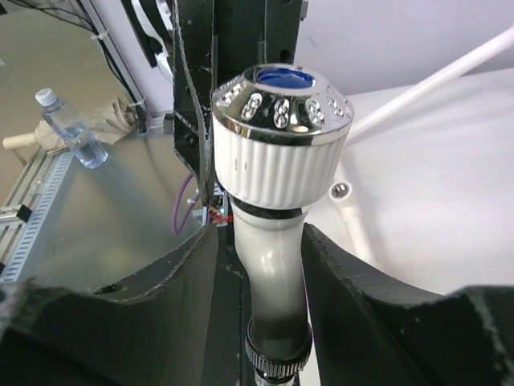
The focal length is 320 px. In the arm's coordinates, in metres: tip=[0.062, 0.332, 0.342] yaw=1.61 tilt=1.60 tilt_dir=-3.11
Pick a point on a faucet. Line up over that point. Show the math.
Faucet: pixel (277, 149)
Going straight down, the gripper lands at: (258, 230)
Gap right in the picture ≈ 0.017 m
Gap up in the picture ≈ -0.024 m, ignoring height (the point only appears above the landing spot because of the viewpoint)
Picture right, in the arm's axes = (cos(yaw), sin(yaw)) = (cos(1.61), sin(1.61)) = (-0.039, 0.999)
Picture up, in the arm's axes = (-sin(yaw), cos(yaw)) = (-0.999, -0.039)
Move = gap right * picture right + gap up * picture up = 0.017 * (-0.039, 0.999) + (-0.024) * (-0.999, -0.039) = (0.023, 0.018) m
Goal = tip + move = (0.062, 0.332) + (0.023, 0.018) = (0.085, 0.350) m
Length of the move = sqrt(0.023^2 + 0.018^2) = 0.029 m
Lined up to begin with (within 0.02 m)? 0.029 >= 0.02, so no
